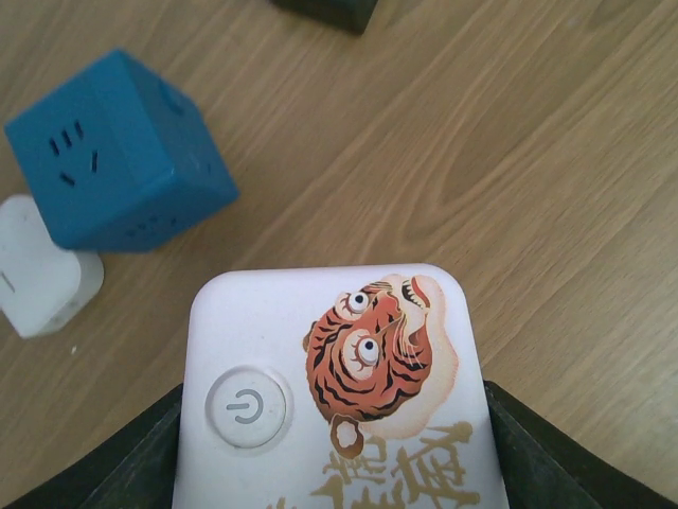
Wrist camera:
In this picture, how far from the camera is the surface at [366, 423], in meters?
Answer:
Approximately 0.075 meters.
Is the surface at [582, 329] less than 0.4 meters out from the lens? Reply YES or NO.
Answer:
YES.
How far apart are the surface at [582, 329] and the surface at [336, 361] in real space, point to point, in meters?
Answer:
Approximately 0.146 meters.
the surface at [176, 489] vs the surface at [441, 251], which is further away
Answer:
The surface at [441, 251].
does the surface at [336, 361] exceed 0.16 meters in distance from the camera
Reply YES or NO.
Answer:
NO.
How far does the surface at [620, 442] lie from the point of view of this shot, in meters?
Answer:
Approximately 0.175 meters.
Can you estimate how far the surface at [441, 251] is from the surface at [366, 423], in meters?
Answer:
Approximately 0.126 meters.
Looking at this photo, what's the depth of the surface at [225, 127], in meters?
Answer:
Approximately 0.210 meters.
